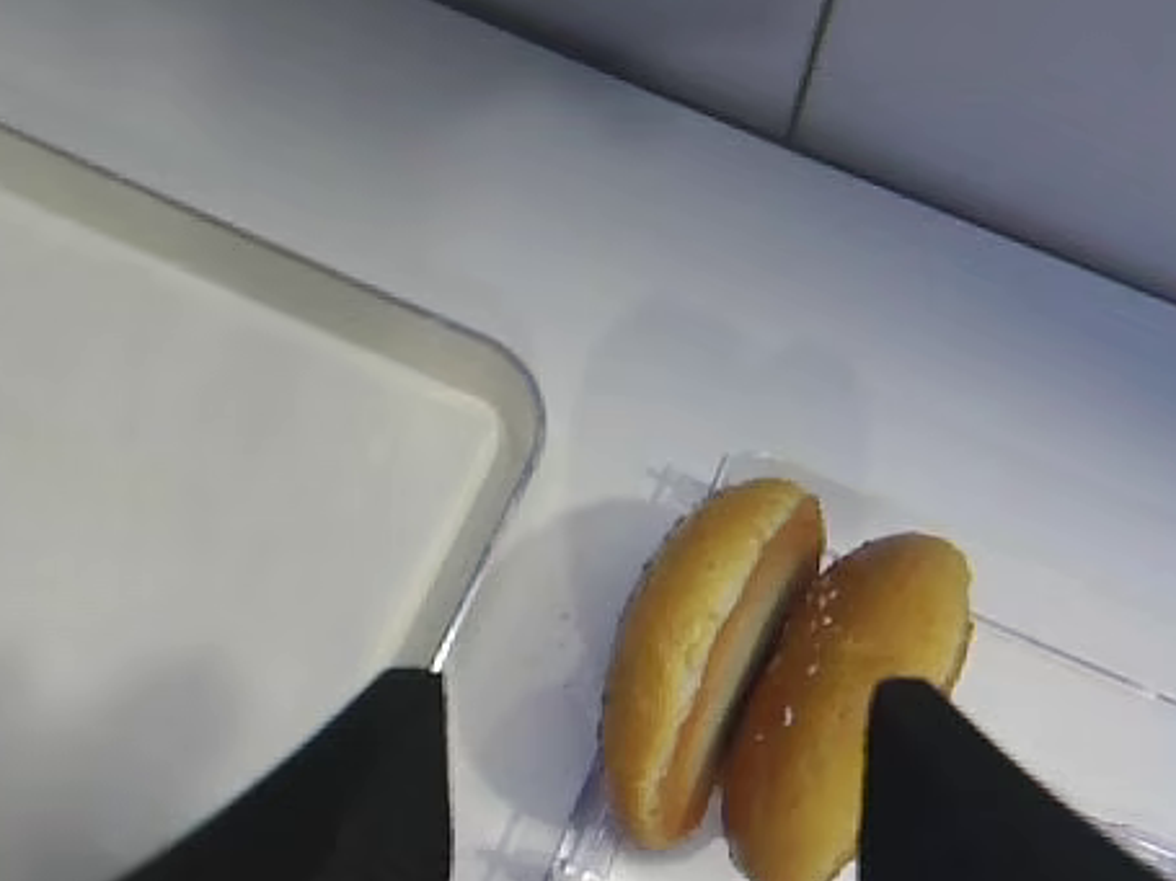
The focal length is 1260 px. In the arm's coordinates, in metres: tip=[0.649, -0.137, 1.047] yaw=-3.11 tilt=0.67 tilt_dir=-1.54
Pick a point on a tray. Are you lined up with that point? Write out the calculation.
Tray: pixel (507, 404)
Spot straight below the gripper: (660, 810)
Gap right in the picture ~ -0.047 m
Gap up in the picture ~ 0.122 m
Picture right, in the arm's axes = (cos(yaw), sin(yaw)) = (cos(-3.11), sin(-3.11)) = (-1.000, -0.032)
Picture up, in the arm's axes = (-sin(yaw), cos(yaw)) = (0.032, -1.000)
Move = gap right * picture right + gap up * picture up = -0.047 * (-1.000, -0.032) + 0.122 * (0.032, -1.000) = (0.051, -0.120) m
New position = tip + move = (0.649, -0.137) + (0.051, -0.120) = (0.700, -0.257) m
Length of the move = sqrt(0.051**2 + (-0.120)**2) = 0.130 m
Lined up (within 0.02 m)? 0.130 >= 0.02, so no
